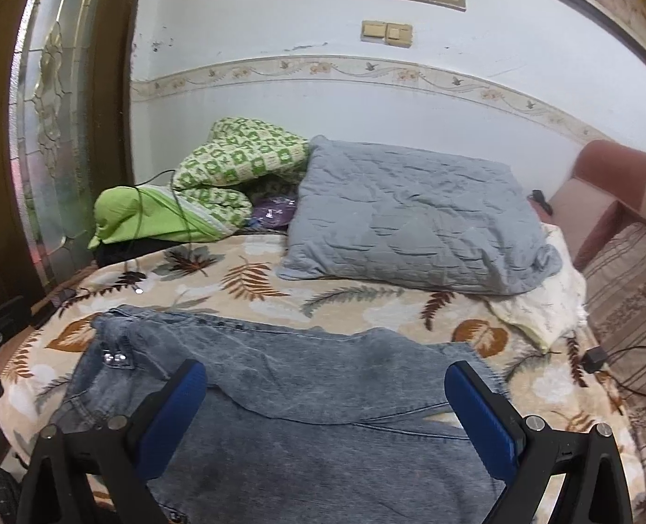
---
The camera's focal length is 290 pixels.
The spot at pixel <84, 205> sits 83.1 centimeters from the camera.
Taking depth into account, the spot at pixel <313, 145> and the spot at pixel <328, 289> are 40.8 centimeters apart.
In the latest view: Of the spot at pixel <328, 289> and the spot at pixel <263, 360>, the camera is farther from the spot at pixel <328, 289>.
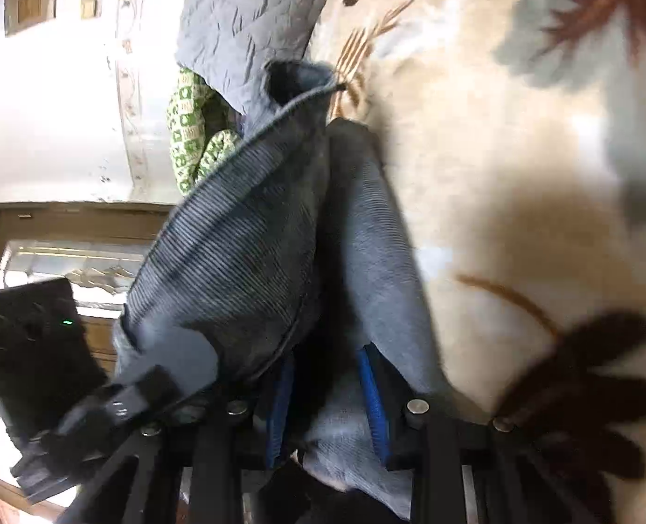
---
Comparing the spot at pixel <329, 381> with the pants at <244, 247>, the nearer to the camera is the pants at <244, 247>.
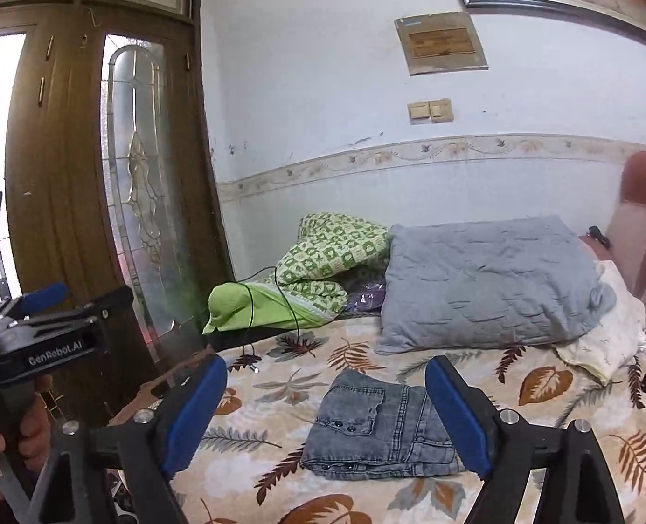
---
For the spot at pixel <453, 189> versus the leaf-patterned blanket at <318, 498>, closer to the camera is the leaf-patterned blanket at <318, 498>.
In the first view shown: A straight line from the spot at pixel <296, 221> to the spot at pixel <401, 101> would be 60.1 centimeters long.
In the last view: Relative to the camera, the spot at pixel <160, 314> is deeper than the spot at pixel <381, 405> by 61.0 centimeters.
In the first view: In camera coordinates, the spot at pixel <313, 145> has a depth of 74.7 centimeters.
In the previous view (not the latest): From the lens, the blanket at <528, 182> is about 6.2 centimeters away.
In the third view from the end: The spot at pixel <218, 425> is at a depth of 28.9 centimeters.
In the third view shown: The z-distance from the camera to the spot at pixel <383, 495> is 31.1 centimeters.
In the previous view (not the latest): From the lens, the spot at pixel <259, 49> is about 35.4 centimeters away.
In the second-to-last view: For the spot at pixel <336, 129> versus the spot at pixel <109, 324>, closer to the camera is the spot at pixel <336, 129>.
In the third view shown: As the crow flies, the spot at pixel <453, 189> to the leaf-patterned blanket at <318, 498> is 106.0 centimeters.
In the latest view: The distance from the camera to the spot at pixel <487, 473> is 5.5 centimeters.
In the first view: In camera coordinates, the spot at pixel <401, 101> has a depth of 86.0 centimeters.
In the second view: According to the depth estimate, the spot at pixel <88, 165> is 101.9 centimeters from the camera.
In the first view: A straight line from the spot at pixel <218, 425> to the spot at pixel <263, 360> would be 12.3 centimeters long.
